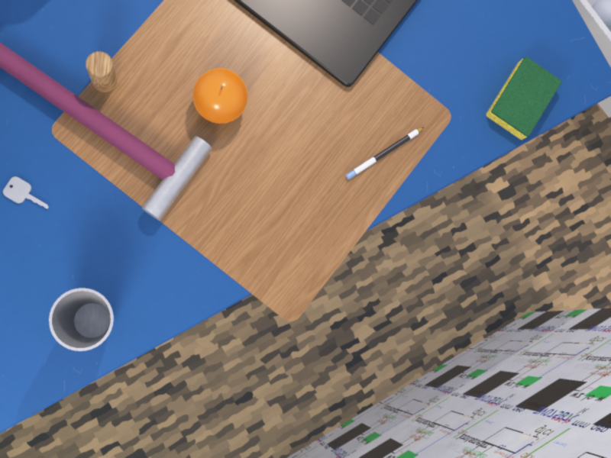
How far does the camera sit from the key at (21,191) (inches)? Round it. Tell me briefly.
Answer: I'd estimate 38 in.
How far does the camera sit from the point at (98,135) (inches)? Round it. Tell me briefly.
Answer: I'd estimate 38 in.
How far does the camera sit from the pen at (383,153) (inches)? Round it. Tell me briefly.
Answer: I'd estimate 41 in.
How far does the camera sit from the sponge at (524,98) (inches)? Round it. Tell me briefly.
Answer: I'd estimate 42 in.
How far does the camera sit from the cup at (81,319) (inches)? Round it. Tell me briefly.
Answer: I'd estimate 38 in.
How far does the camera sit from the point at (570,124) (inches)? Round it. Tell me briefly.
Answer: I'd estimate 74 in.
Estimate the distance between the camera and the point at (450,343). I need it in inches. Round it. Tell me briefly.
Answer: Roughly 70 in.
